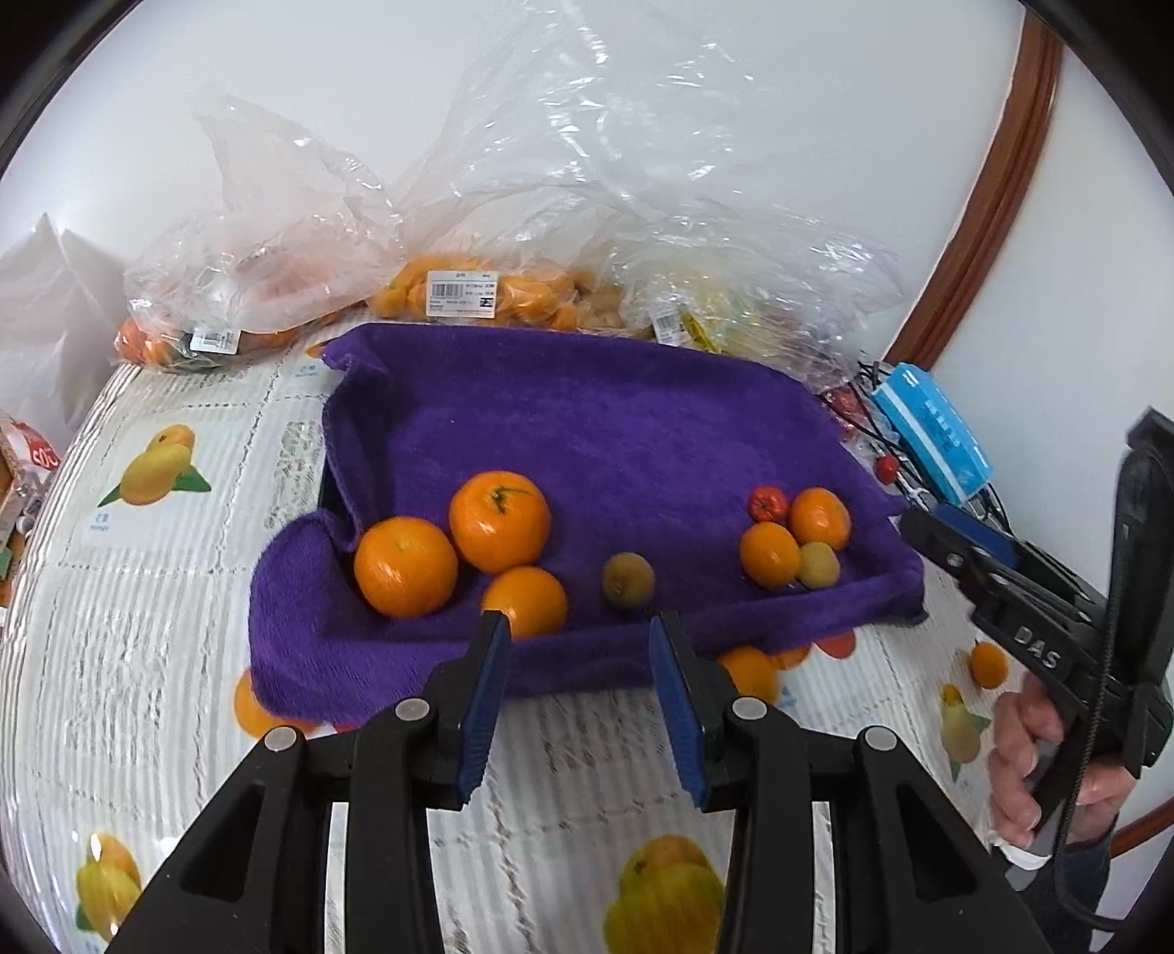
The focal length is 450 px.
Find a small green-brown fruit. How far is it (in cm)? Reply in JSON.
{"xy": [628, 580], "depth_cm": 19.0}
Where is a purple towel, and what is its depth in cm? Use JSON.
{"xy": [588, 426], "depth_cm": 27.9}
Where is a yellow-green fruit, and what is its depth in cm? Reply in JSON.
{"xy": [819, 566], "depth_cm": 22.6}
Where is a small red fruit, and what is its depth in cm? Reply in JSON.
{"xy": [767, 505], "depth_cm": 25.1}
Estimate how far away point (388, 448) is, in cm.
22.5
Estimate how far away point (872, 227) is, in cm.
40.5
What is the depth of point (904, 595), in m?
0.231
